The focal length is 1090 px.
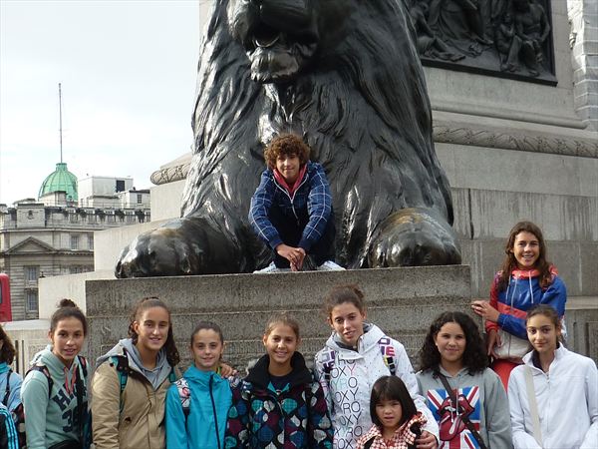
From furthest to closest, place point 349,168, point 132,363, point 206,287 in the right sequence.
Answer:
1. point 349,168
2. point 206,287
3. point 132,363

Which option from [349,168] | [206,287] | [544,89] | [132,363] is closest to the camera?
[132,363]

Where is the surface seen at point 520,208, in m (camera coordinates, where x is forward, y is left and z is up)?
(9.66, -1.96, 0.15)

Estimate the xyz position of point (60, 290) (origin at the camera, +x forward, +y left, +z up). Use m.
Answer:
(9.62, 2.11, -0.58)

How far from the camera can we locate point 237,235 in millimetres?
5664

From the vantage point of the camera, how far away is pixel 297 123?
18.9 ft

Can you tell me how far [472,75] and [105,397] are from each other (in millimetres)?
7363

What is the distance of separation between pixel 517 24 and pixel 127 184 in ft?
209

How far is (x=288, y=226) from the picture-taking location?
5.25 meters

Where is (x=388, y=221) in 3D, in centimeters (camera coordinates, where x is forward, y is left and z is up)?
(541, -44, 2)

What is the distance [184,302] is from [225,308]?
0.19m

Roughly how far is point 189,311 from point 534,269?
1531 mm

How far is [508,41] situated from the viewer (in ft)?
36.1

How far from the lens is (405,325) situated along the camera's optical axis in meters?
4.68

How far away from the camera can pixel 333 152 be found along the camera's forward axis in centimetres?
573

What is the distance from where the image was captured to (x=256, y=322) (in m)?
4.72

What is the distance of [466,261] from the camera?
27.9 feet

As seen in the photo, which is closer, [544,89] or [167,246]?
[167,246]

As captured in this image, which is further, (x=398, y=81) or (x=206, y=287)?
(x=398, y=81)

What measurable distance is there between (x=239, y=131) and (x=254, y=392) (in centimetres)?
221

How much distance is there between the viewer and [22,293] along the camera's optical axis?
56781mm

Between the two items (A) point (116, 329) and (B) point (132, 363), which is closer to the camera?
(B) point (132, 363)

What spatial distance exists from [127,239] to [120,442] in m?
6.21
